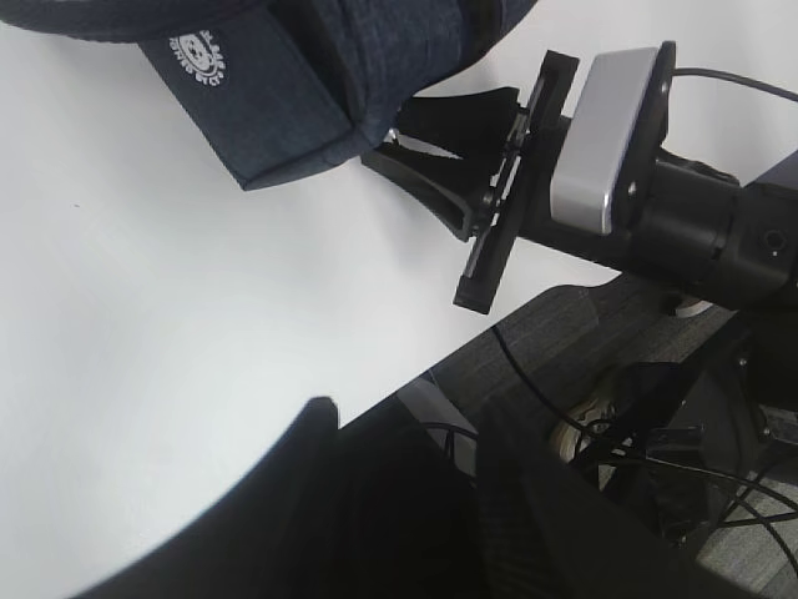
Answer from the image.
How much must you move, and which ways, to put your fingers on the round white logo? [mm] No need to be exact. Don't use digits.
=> left by ninety-three millimetres; up by sixty-eight millimetres; forward by one hundred eighty-eight millimetres
